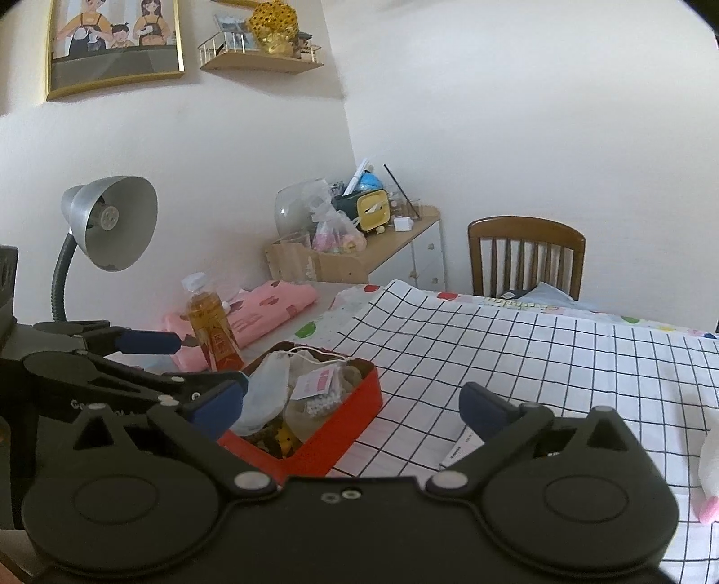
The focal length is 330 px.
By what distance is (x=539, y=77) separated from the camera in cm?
82.0

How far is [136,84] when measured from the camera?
0.57 metres

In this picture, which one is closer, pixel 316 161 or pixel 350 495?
pixel 350 495

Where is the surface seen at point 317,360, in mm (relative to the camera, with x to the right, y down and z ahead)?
(-50, 76, 467)

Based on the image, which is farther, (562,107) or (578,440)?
(562,107)

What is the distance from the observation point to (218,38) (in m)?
0.68

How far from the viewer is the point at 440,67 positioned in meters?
0.99

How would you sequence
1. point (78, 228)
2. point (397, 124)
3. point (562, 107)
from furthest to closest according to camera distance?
point (397, 124)
point (562, 107)
point (78, 228)

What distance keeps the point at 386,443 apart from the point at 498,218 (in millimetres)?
995

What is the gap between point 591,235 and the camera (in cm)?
98.2

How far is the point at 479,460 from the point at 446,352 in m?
0.48

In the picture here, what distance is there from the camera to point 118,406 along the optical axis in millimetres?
113

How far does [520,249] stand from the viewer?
1.11 metres

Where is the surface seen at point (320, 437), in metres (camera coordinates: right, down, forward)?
(-0.034, 0.142, 0.343)

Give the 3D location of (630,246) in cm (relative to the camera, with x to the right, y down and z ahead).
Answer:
(102.1, -22.0, 89.8)

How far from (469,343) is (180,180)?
2.577ft

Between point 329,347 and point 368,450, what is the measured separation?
0.25m

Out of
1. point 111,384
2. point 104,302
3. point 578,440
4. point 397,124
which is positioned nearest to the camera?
point 578,440

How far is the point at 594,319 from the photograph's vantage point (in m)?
0.50

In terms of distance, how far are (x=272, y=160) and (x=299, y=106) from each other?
0.868ft

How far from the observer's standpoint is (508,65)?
33.80 inches

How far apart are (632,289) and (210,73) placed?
1.63m

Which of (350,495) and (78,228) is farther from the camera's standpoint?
(78,228)
